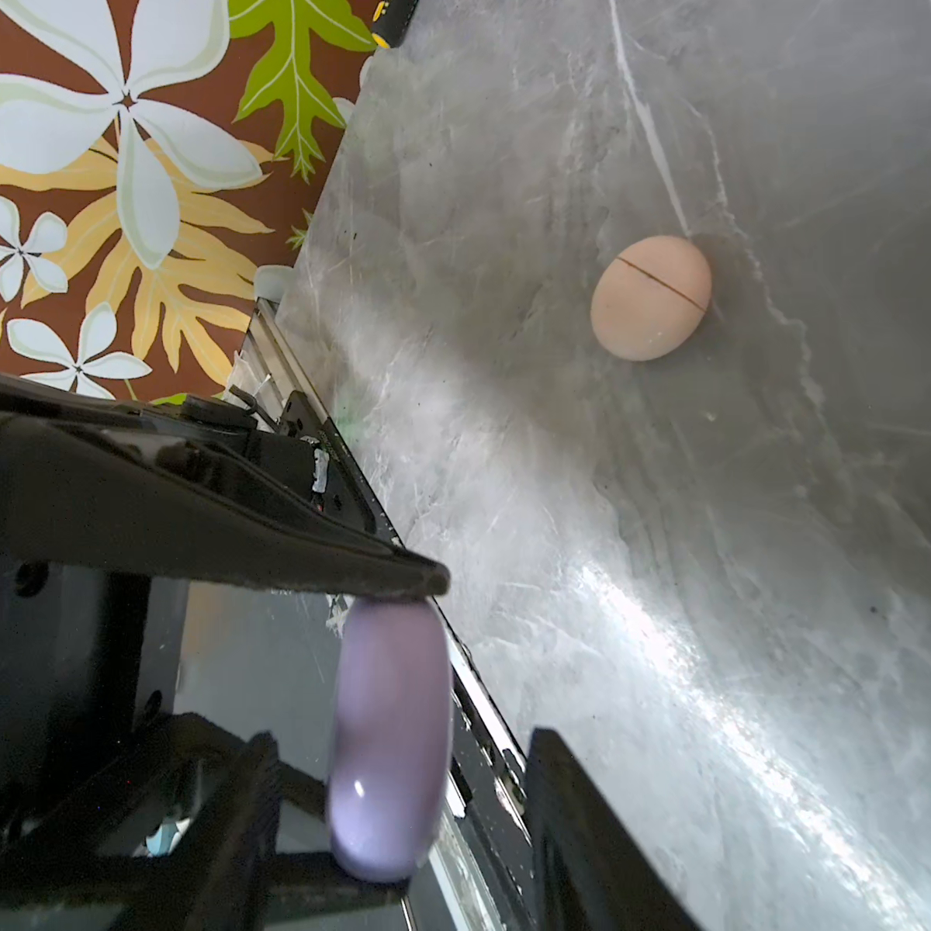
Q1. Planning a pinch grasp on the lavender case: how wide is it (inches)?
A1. The breadth of the lavender case is about 0.8 in.

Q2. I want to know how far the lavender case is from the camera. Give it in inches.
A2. From the viewpoint of this photo, the lavender case is 3.4 in away.

